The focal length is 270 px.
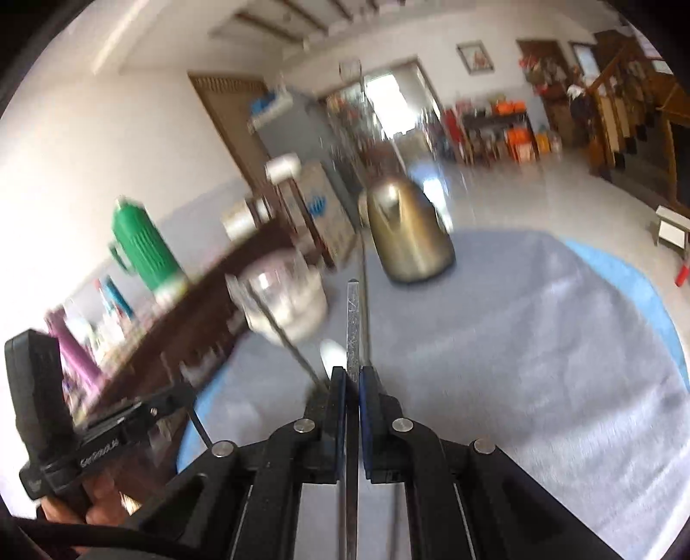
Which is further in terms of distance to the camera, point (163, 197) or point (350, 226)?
point (350, 226)

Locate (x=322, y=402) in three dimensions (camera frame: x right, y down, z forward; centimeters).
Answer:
(-1.1, 3.8, 9.8)

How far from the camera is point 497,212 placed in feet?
6.259

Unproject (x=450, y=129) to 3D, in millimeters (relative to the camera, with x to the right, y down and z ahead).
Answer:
(1624, -2782, 3350)

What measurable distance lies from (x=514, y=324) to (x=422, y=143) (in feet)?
15.215

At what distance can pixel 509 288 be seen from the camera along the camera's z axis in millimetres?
392

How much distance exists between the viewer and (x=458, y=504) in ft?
0.157

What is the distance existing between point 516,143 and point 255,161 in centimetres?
348.6

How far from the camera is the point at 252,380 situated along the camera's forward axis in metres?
0.504

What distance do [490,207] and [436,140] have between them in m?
2.647

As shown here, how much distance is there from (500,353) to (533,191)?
2556mm

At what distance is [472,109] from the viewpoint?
2825 millimetres

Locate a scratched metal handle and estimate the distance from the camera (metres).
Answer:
[353,327], 0.142 metres

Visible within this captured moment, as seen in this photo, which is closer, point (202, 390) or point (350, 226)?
point (202, 390)

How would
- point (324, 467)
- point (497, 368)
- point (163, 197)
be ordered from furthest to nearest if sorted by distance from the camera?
point (163, 197) > point (497, 368) > point (324, 467)

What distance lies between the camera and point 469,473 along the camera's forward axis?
62 mm

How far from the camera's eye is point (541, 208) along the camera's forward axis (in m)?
1.665

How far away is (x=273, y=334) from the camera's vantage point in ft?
1.802
